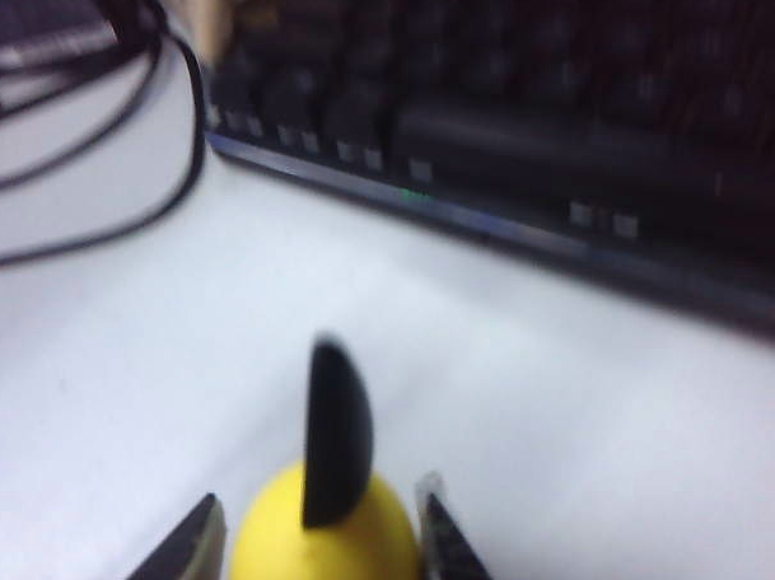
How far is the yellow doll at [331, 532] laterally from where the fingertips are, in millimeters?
Probably 3 millimeters right.
